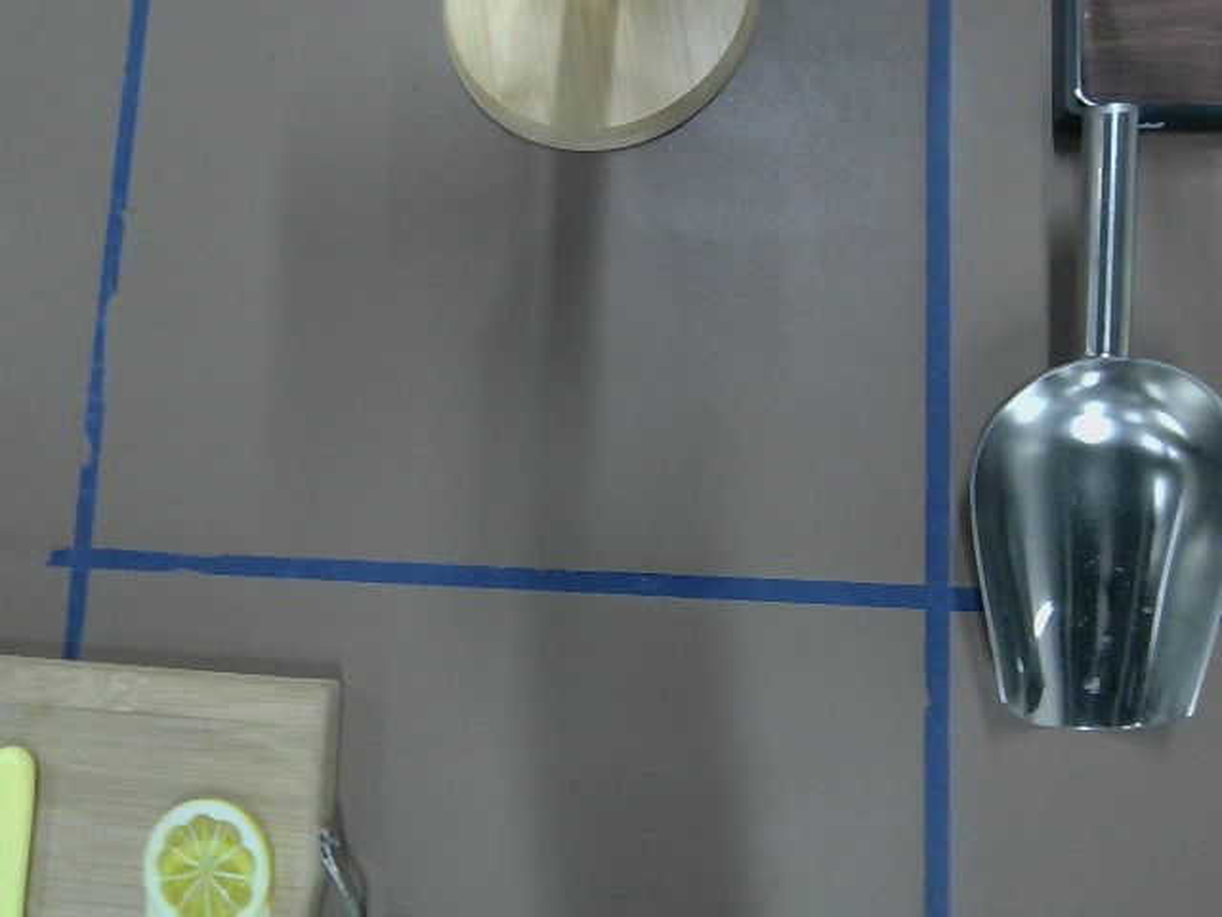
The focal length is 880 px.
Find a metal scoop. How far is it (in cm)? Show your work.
Pixel: (1096, 572)
Endpoints: (1095, 102), (1095, 728)
Span in pixels = 728 - 102 = 626 px
Actual span ≈ 23.5 cm
Distance from the camera = focal length · actual span / span in pixels = 880 · 23.5 / 626 = 33.0 cm
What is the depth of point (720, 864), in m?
0.370
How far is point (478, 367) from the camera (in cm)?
40.8
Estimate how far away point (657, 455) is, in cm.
39.2
